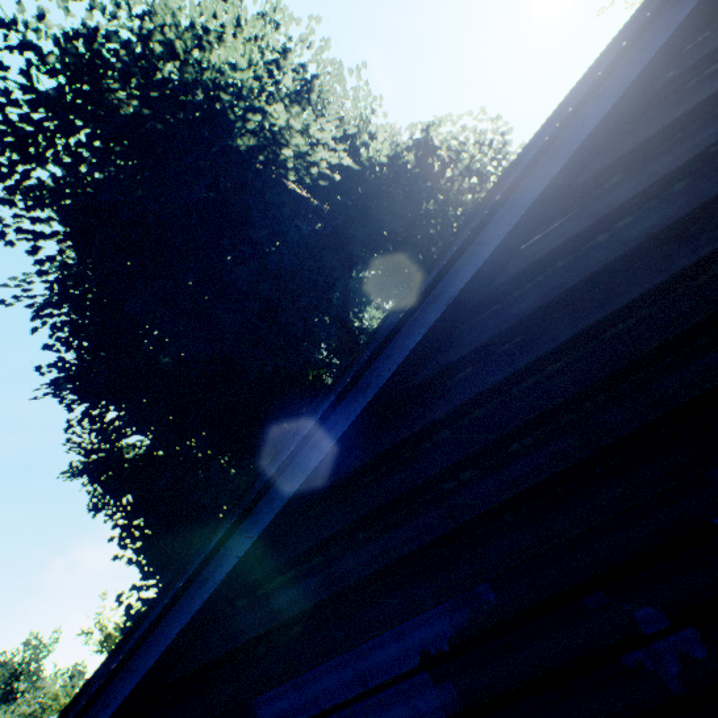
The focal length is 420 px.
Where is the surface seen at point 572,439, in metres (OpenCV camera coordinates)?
(1.13, 0.43, 2.26)

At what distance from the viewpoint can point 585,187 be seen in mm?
2699

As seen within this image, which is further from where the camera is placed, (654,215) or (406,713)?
(654,215)

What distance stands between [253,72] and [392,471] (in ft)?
45.8

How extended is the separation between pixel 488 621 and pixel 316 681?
1.07 m

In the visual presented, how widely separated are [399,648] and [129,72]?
10.4 metres

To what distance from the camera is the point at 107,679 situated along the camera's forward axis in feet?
7.62

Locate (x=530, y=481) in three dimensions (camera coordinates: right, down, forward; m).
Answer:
(0.92, 0.66, 2.28)

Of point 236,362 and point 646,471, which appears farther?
point 236,362

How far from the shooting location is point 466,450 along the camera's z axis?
2.48 meters

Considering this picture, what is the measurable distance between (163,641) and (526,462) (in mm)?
2234

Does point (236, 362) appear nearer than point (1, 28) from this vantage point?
No

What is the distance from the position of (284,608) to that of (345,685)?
1.80ft

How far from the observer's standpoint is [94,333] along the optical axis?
52.7 ft

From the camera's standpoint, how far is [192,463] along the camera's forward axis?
18.4 m

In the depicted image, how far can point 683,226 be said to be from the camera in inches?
93.6

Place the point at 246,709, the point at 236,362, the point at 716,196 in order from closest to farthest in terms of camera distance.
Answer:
the point at 716,196
the point at 246,709
the point at 236,362

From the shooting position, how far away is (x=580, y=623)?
1999 millimetres

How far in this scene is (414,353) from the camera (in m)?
2.31

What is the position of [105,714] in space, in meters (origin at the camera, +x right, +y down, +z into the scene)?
(-1.41, 1.97, 2.33)

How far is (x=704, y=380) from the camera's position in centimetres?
210

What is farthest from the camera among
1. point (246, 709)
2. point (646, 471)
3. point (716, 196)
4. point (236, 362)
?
point (236, 362)

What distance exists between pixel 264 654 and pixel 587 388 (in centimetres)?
247
